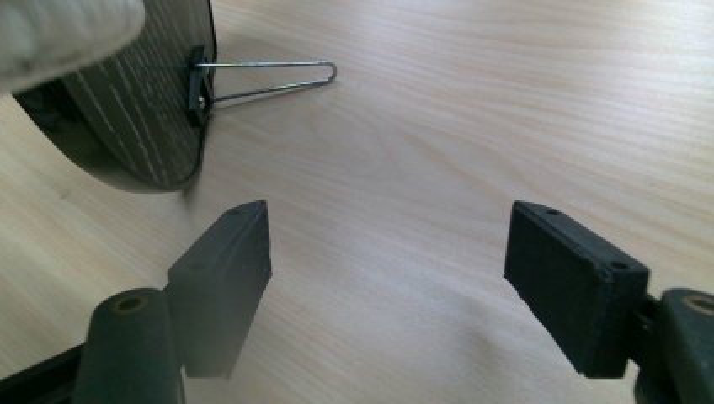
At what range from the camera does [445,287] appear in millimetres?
138

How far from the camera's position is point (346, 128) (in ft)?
0.609

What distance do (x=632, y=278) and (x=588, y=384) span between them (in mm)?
71

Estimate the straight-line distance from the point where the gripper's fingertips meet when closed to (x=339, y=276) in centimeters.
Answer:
4.3

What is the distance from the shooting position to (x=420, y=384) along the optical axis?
0.122 m

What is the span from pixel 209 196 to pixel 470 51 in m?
0.160

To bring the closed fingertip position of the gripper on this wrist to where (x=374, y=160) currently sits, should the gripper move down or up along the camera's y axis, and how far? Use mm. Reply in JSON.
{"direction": "up", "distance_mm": 26}

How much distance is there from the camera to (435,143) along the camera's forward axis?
0.174 metres

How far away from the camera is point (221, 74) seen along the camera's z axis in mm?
220

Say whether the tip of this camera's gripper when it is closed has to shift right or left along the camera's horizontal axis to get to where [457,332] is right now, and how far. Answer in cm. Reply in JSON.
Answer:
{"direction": "right", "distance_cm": 2.7}

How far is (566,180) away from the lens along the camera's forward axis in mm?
156

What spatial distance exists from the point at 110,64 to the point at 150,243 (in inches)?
3.47

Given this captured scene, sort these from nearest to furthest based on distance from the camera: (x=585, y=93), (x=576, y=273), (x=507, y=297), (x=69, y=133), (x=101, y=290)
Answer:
(x=576, y=273)
(x=69, y=133)
(x=507, y=297)
(x=101, y=290)
(x=585, y=93)

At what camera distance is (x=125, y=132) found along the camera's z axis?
0.114 m

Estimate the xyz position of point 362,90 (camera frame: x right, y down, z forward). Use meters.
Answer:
(0.004, -0.061, 0.199)

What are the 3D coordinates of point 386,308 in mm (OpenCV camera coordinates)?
(11, 40, 136)

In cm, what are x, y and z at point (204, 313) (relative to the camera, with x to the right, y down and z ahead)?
(-2.8, 2.1, 6.7)

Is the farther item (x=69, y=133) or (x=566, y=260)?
(x=69, y=133)

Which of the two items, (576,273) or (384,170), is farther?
(384,170)

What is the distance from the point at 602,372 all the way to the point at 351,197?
111 millimetres

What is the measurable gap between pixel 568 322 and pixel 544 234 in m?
0.019

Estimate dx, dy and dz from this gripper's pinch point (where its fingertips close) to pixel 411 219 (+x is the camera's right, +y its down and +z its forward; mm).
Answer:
(14, 1, 42)

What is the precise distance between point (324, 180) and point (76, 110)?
0.097 m

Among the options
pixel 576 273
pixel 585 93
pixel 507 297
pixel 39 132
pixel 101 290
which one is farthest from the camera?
pixel 39 132

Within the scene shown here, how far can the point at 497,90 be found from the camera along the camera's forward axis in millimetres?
188

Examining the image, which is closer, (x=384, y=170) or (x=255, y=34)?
(x=384, y=170)

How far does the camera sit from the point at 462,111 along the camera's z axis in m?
0.183
